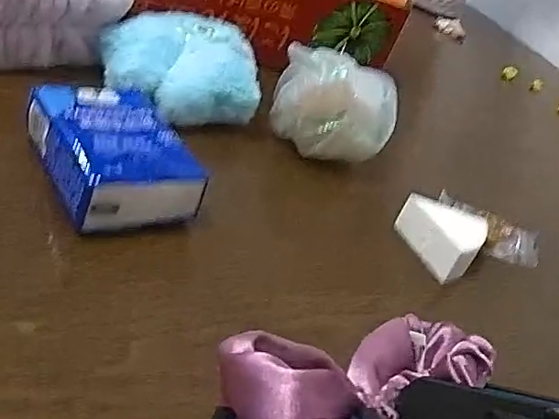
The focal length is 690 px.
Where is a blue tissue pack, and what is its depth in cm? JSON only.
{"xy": [121, 172], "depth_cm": 25.1}
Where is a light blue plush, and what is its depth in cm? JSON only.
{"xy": [198, 65], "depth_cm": 34.4}
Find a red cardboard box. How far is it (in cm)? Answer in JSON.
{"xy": [268, 19], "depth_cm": 42.9}
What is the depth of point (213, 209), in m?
0.30
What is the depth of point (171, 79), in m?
0.34
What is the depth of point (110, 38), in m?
0.34
